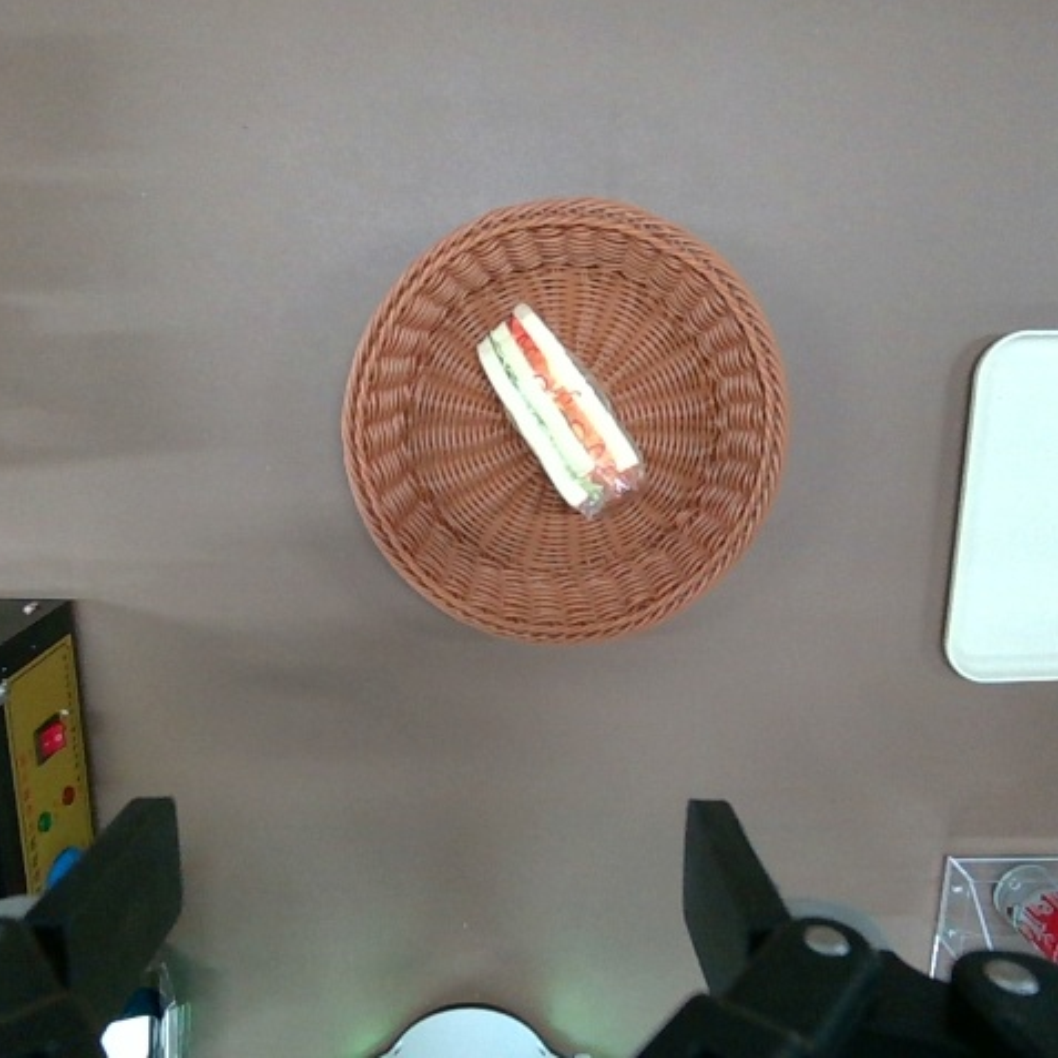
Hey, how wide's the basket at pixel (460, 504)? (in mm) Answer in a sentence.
The real width of the basket at pixel (460, 504) is roughly 289 mm.

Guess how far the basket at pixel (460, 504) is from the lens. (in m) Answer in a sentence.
From the viewpoint of this photo, the basket at pixel (460, 504) is 0.619 m away.

